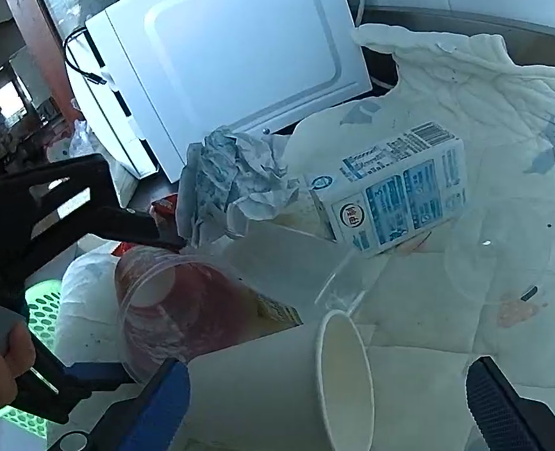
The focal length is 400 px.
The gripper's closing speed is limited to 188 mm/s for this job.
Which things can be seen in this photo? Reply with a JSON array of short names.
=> ["white cup", "clear plastic cups", "blue-and-white carton", "crumpled paper or plastic", "white appliance", "padded white cloth", "green item with holes", "black gripper"]
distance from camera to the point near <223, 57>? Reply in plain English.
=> Roughly 43.1 cm.
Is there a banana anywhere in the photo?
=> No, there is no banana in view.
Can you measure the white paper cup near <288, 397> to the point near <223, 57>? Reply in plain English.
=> The distance is about 39.3 cm.
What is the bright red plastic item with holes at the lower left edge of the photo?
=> The plastic item with holes at the lower left is green, not red.
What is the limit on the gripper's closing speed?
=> The gripper's closing speed is limited to 188 mm/s.
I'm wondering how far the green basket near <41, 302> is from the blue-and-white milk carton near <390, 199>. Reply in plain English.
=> Just about 64.6 cm.
